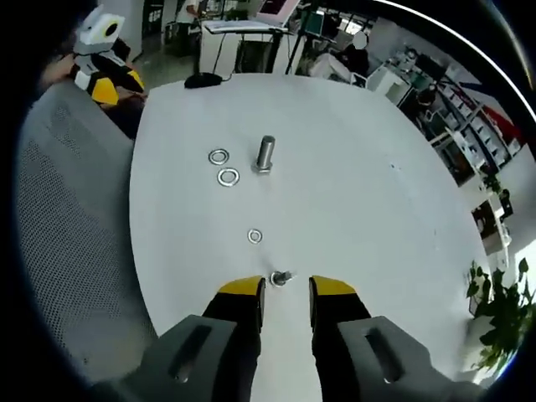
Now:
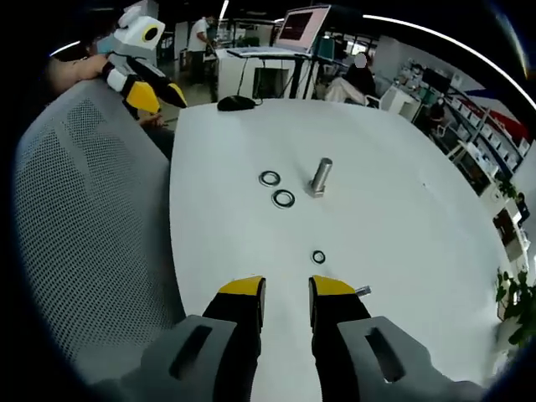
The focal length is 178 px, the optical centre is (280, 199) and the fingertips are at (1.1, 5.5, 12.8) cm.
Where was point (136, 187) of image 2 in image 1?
[99, 172]
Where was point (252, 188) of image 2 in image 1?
[200, 167]
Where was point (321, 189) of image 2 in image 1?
[266, 167]
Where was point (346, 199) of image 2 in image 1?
[294, 178]
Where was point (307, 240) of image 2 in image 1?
[246, 219]
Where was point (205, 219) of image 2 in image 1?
[156, 199]
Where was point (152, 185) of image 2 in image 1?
[116, 168]
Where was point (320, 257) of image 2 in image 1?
[257, 235]
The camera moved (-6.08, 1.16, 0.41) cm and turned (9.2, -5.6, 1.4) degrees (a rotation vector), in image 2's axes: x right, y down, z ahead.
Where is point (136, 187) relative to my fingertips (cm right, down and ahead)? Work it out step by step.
Same point in image 1: (99, 172)
Lens distortion: too large to triangulate
Depth by eye ≈ 19.7 cm
Right of the camera ≈ -21.3 cm
Down from the camera ≈ -1.8 cm
Offset = (right, down, depth) − fingertips = (-21.3, -1.8, 19.7) − (1.1, 5.5, 12.8) = (-22.4, -7.3, 6.9) cm
Is that point where the fingertips would close? no
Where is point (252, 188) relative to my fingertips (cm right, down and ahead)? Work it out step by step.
Same point in image 1: (200, 167)
Lens distortion: too large to triangulate
Depth by eye ≈ 28.2 cm
Right of the camera = (x − centre x) × depth / focal length = (252 − 280) × 28.2 / 178 = -4.4 cm
Down from the camera = (y − centre y) × depth / focal length = (188 − 199) × 28.2 / 178 = -1.7 cm
Offset = (right, down, depth) − fingertips = (-4.4, -1.7, 28.2) − (1.1, 5.5, 12.8) = (-5.5, -7.2, 15.4) cm
Is that point where the fingertips would close? no
